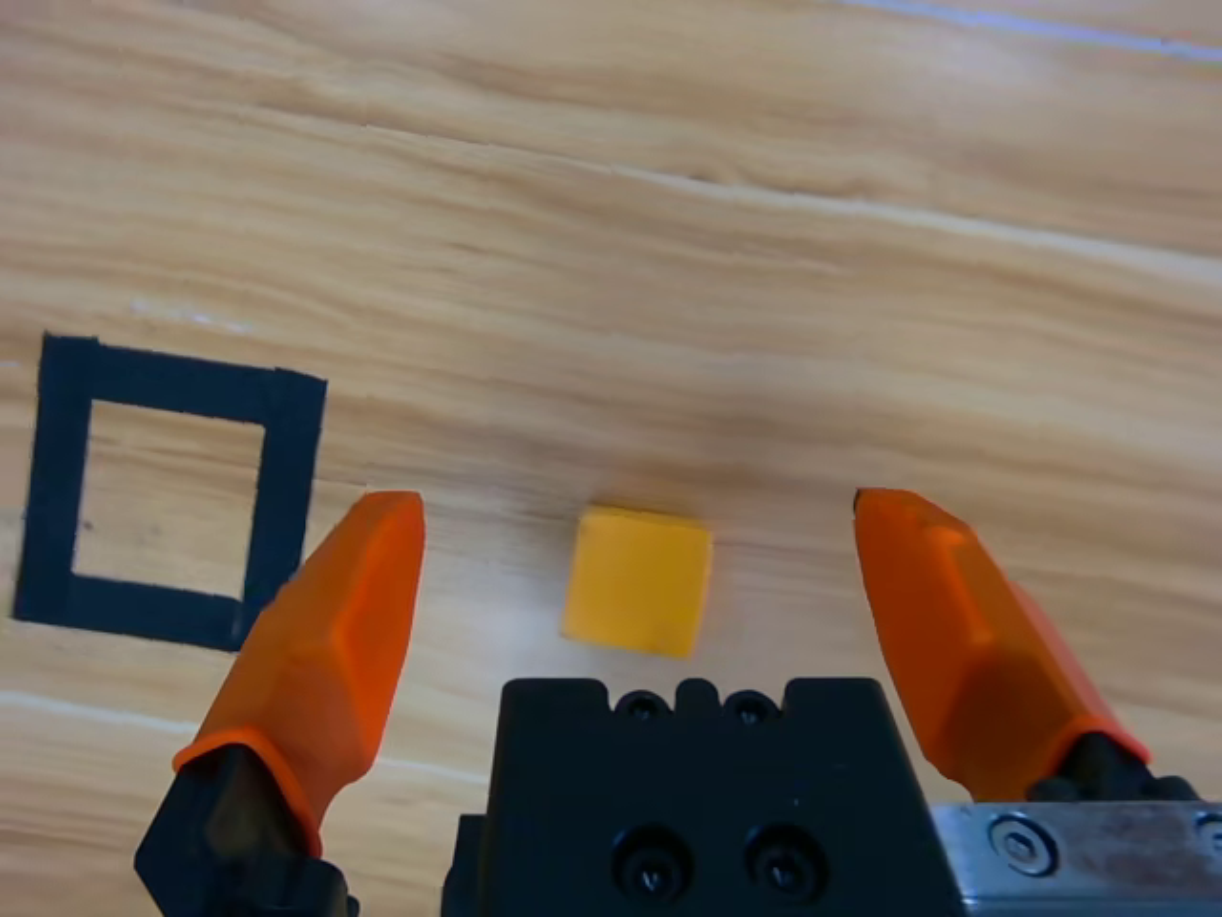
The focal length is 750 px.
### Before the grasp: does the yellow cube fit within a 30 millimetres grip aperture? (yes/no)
No

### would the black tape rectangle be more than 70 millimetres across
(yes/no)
Yes

